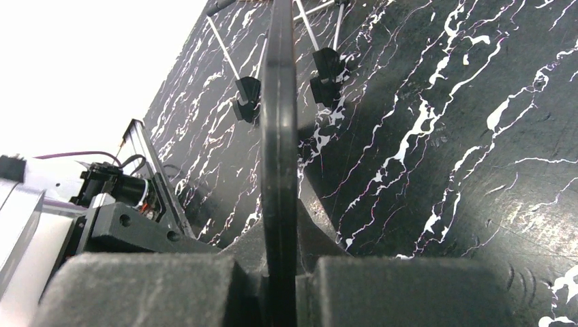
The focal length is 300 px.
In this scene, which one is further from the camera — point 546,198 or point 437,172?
point 437,172

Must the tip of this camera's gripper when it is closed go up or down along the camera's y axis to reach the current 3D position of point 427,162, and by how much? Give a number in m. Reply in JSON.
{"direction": "up", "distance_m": 0.021}

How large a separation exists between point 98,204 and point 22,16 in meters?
0.699

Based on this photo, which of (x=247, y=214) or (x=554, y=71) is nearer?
(x=554, y=71)

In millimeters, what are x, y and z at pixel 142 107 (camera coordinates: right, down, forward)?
(-413, -164, 824)

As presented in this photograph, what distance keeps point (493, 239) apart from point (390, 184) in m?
0.091

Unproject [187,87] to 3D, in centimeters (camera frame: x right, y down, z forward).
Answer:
(-23.4, -18.1, 67.4)

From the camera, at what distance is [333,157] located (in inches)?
13.11

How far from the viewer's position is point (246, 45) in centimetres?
54.7

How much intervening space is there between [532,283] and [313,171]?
216mm

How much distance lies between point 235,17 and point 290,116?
2.109 feet

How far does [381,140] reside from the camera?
0.299 meters

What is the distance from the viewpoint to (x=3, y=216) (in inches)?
4.70

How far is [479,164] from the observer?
0.234 meters

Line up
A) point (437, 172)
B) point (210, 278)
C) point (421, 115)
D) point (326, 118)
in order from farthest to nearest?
point (326, 118)
point (421, 115)
point (437, 172)
point (210, 278)

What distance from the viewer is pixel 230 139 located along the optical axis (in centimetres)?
48.7

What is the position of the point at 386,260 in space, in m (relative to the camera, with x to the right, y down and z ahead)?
(0.011, 0.011, 0.035)

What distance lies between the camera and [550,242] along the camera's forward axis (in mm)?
193

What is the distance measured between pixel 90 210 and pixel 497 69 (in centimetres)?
31.9

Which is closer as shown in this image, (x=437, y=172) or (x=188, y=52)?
(x=437, y=172)

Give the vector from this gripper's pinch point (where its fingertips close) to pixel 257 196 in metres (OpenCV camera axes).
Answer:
(-0.035, 0.023, 0.250)

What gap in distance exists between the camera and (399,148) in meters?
0.284

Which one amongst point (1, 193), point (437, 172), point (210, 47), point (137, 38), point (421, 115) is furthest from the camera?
point (137, 38)

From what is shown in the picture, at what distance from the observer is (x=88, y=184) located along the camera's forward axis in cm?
50.5

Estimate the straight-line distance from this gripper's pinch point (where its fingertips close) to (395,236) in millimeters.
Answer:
158

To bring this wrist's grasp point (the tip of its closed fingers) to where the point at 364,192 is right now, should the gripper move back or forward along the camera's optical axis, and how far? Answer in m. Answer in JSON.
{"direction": "forward", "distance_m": 0.145}

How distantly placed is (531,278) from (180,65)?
2.545ft
